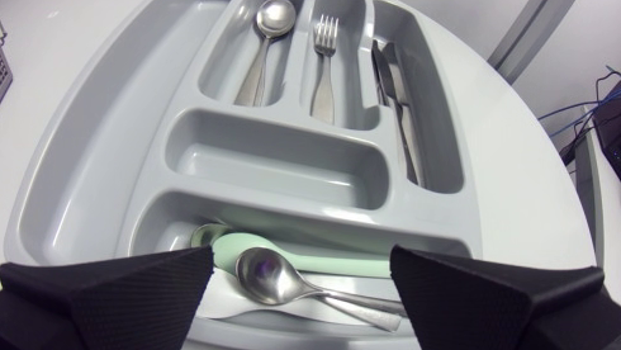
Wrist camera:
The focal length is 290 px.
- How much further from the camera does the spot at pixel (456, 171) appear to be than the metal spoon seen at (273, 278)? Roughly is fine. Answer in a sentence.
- The spot at pixel (456, 171) sits 5cm further back.
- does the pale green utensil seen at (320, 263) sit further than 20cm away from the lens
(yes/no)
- No
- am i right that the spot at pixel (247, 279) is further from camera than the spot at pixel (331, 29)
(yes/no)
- No
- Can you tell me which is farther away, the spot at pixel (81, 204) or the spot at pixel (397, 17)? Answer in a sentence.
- The spot at pixel (397, 17) is the more distant one.
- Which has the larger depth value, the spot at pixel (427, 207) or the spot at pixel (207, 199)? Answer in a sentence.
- The spot at pixel (427, 207) is farther.
